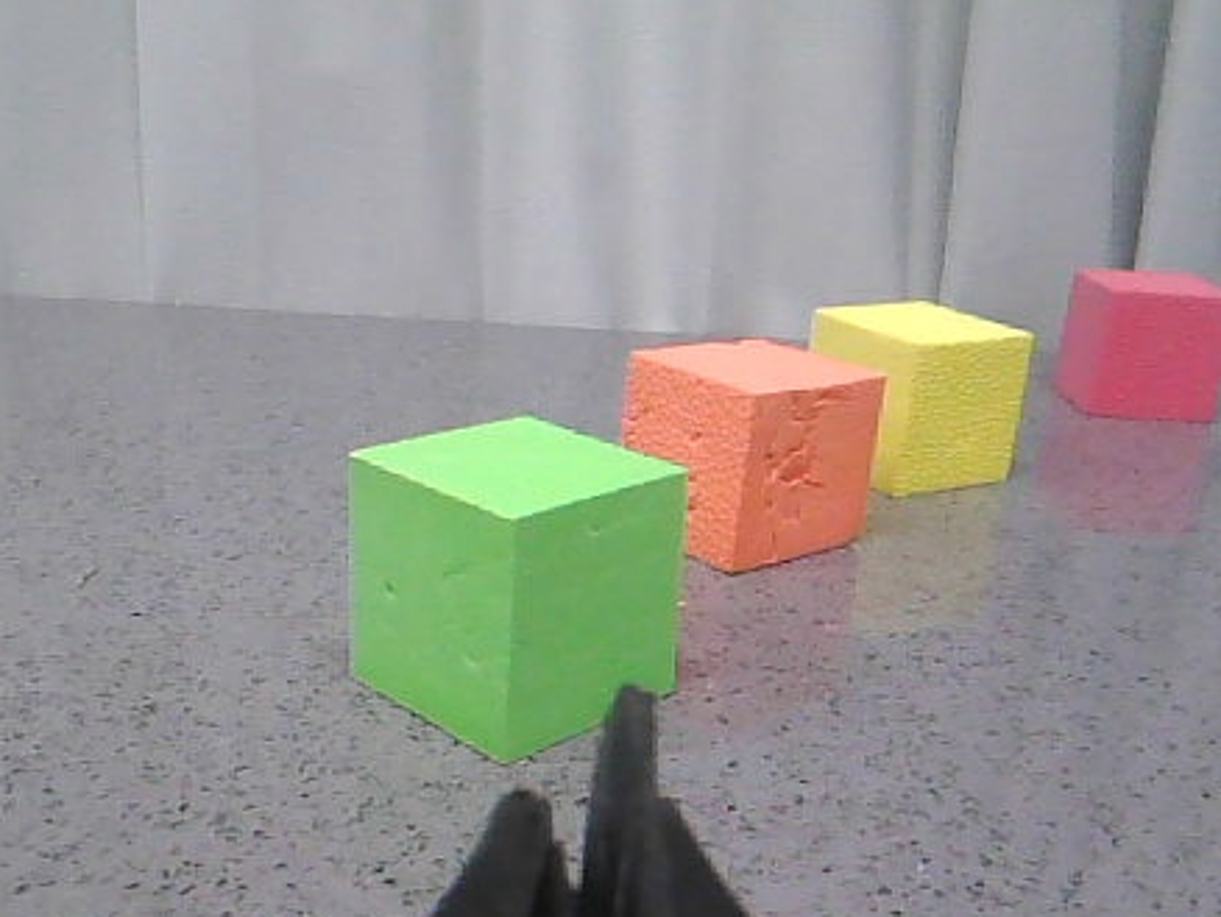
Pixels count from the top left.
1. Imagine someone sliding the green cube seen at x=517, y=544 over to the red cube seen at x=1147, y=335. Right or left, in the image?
right
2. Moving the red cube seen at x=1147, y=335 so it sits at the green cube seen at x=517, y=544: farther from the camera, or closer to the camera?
closer
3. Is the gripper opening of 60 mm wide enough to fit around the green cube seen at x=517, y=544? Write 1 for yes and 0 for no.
0
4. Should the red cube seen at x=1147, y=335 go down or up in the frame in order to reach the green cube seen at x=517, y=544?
down
